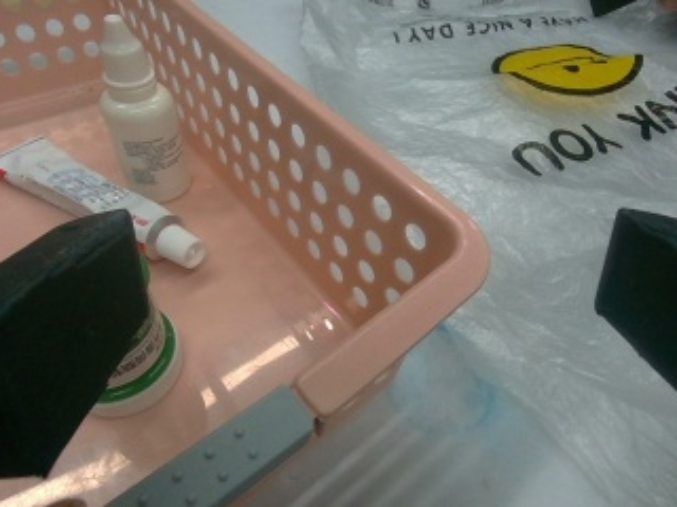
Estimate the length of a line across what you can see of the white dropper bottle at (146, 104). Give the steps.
Physical size ≈ 3.0 cm
Edge pixels: (104, 119), (170, 96)
Size in pixels = sqrt((170 - 104)^2 + (119 - 96)^2) = 70 px
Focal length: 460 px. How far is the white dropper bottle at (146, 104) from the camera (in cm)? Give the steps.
Depth = focal length * physical size / size in pixels = 460 * 3.0 / 70 = 19.7 cm
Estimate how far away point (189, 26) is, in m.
0.196
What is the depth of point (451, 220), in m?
0.125
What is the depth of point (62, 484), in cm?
14.8
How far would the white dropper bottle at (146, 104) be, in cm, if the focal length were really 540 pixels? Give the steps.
Depth = focal length * physical size / size in pixels = 540 * 3.0 / 70 = 23.1 cm
